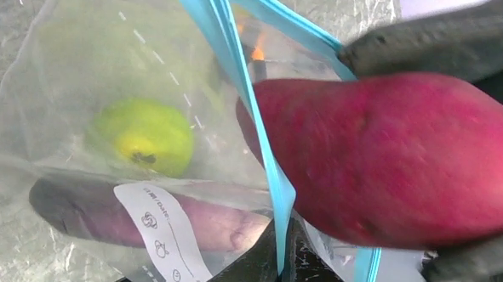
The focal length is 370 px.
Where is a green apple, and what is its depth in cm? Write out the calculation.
Location: (142, 136)
Endpoints: (132, 163), (156, 100)
Size in the image = √((156 - 132)² + (163 - 100)²) = 67 px
Real size ≈ 5.1 cm
Depth = focal length · real size / size in the image = 370 · 5.1 / 67 = 28.2 cm
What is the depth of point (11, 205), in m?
0.272
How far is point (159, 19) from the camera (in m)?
0.285
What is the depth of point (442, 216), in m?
0.091
